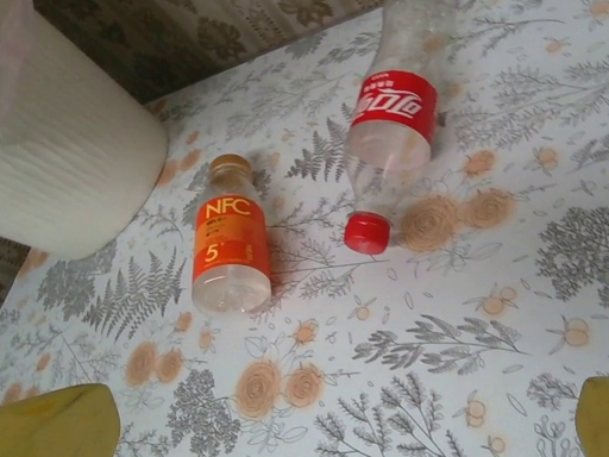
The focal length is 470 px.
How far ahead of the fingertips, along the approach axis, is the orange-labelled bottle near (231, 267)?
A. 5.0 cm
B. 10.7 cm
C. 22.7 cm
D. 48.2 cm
C. 22.7 cm
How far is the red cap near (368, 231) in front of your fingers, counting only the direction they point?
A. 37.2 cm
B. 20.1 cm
B. 20.1 cm
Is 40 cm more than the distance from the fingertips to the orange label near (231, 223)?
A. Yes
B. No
A. Yes
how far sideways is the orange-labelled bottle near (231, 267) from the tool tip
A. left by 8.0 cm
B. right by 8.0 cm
A. left by 8.0 cm
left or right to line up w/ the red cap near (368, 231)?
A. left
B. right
B. right
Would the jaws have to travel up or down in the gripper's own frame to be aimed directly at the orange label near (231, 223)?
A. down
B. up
A. down
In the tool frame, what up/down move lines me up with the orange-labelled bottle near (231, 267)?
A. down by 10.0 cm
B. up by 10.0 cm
A. down by 10.0 cm
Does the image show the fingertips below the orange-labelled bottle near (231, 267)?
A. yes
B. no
A. yes
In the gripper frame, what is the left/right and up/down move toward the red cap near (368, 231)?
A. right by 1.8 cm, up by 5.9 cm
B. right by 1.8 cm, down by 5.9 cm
B. right by 1.8 cm, down by 5.9 cm
